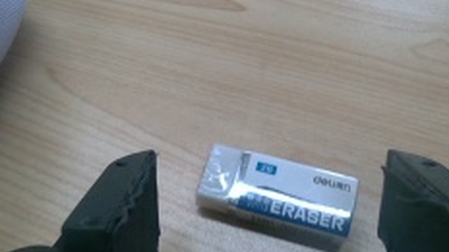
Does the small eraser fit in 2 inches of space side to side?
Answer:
yes
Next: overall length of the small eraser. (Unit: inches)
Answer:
1.7 inches
